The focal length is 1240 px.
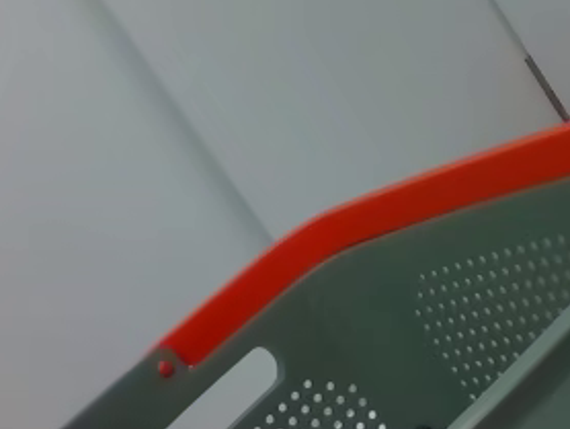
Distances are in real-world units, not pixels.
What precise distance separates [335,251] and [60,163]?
301mm

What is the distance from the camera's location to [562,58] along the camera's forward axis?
1.925 ft

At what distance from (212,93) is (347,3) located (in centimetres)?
20.6

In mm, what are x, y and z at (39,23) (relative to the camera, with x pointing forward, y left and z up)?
(907, 173, 136)

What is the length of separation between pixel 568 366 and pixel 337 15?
0.385 m

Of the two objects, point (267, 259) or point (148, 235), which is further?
point (148, 235)

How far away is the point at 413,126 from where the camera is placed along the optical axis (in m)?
0.720

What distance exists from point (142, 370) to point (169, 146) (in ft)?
1.033

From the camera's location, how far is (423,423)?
69.6 centimetres

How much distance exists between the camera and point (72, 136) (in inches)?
36.09

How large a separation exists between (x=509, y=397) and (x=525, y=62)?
0.298 metres

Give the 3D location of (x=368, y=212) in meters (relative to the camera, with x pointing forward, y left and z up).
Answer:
(0.657, -0.044, 0.001)

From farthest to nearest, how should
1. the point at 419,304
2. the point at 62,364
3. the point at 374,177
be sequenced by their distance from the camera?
the point at 62,364 > the point at 374,177 > the point at 419,304

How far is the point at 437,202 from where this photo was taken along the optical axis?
612 millimetres

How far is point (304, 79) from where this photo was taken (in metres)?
0.776

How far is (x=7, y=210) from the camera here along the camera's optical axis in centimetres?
89.8

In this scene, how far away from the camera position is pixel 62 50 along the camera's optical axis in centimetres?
91.3

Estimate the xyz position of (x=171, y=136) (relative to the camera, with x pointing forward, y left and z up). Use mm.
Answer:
(947, 85, 59)

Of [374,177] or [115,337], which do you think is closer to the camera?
[374,177]

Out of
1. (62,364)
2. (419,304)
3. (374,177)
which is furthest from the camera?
(62,364)

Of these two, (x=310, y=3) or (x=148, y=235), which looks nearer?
(x=310, y=3)

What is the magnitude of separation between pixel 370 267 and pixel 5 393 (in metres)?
0.337

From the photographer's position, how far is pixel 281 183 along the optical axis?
0.886 meters
